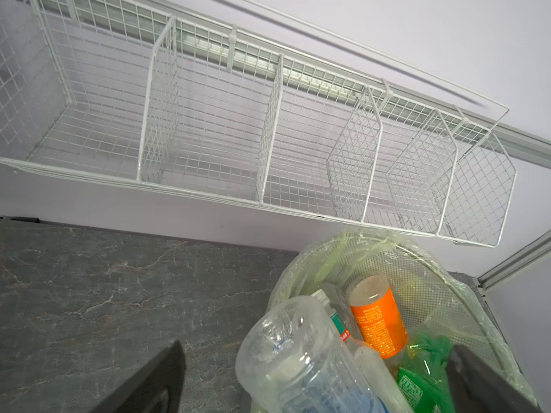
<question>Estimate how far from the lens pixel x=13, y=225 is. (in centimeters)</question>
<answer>Depth: 52.0 centimeters.</answer>
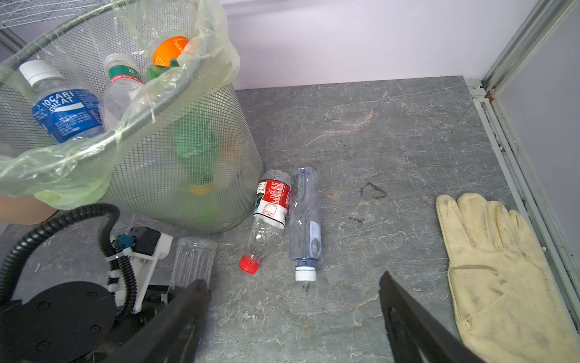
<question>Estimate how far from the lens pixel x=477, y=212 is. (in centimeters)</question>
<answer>Depth: 34.0 centimeters.</answer>
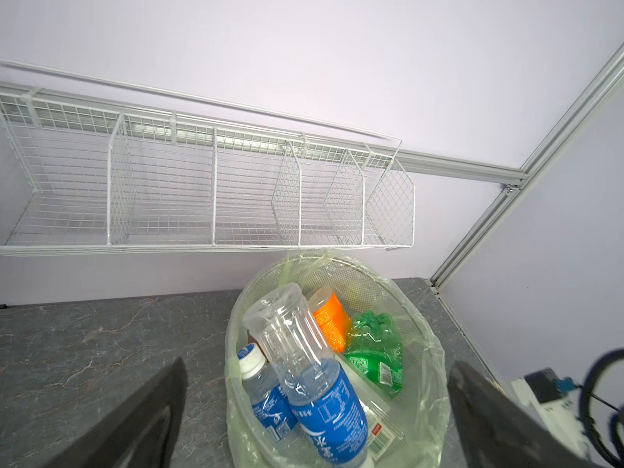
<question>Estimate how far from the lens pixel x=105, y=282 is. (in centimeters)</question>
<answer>Depth: 53.1 centimeters.</answer>
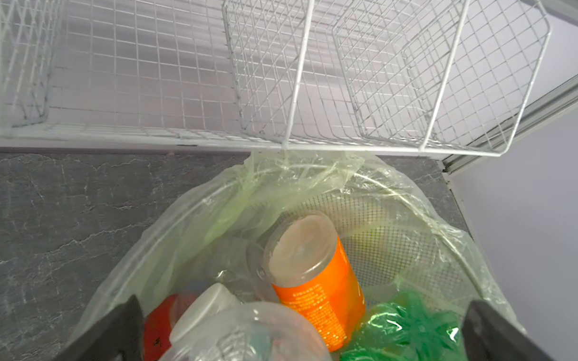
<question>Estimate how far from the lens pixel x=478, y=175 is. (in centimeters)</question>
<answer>Depth: 73.9 centimeters.</answer>
